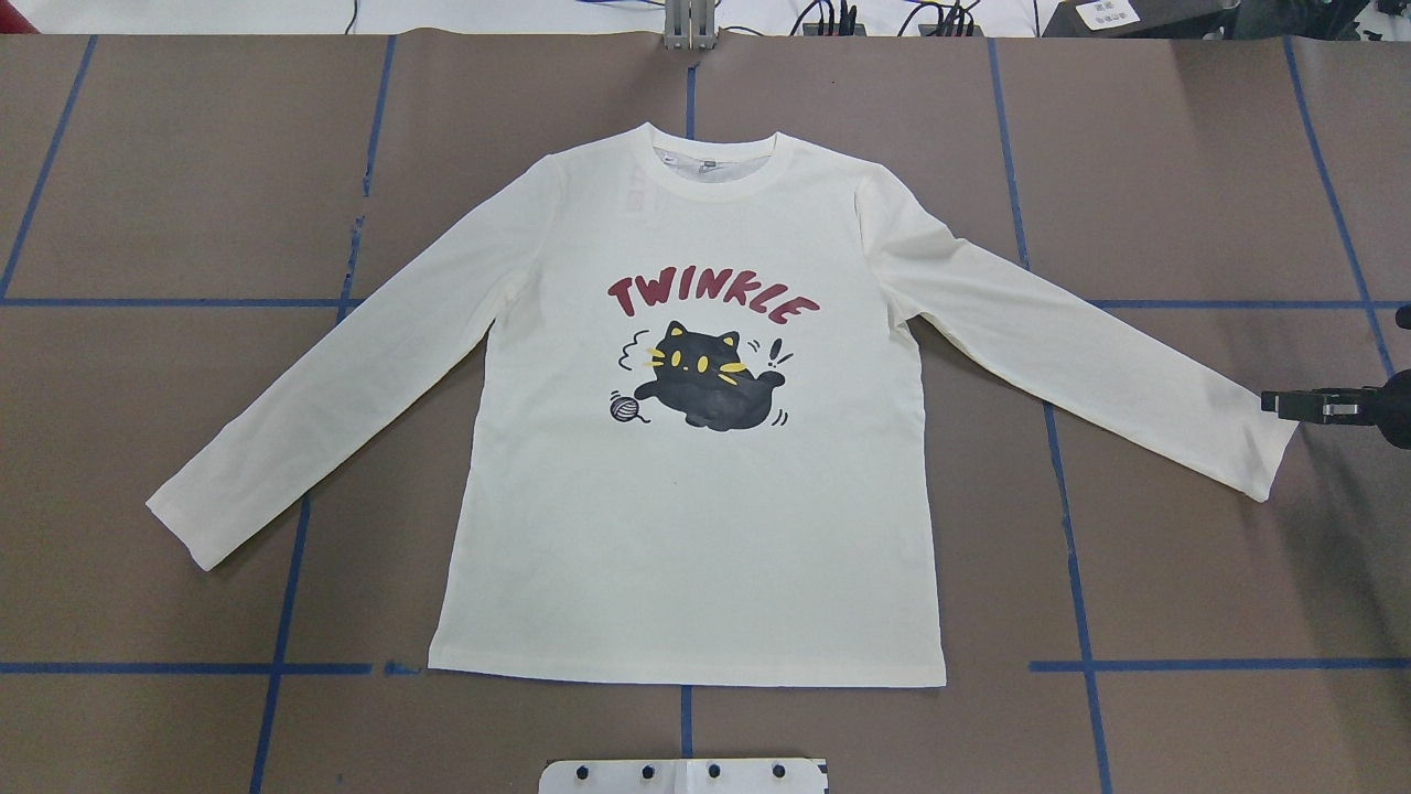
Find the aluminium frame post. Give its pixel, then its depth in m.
(689, 24), 0.989 m
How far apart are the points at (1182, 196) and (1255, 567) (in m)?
0.457
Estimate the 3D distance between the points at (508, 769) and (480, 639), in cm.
12.3
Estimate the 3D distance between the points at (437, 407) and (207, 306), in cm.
30.4
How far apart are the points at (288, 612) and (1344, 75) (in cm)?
144.5
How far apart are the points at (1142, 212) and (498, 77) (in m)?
0.837
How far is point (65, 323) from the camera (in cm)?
88.1
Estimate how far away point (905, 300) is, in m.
0.884
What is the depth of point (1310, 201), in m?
0.962
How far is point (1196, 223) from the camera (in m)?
0.941
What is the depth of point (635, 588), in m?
0.785
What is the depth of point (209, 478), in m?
0.816
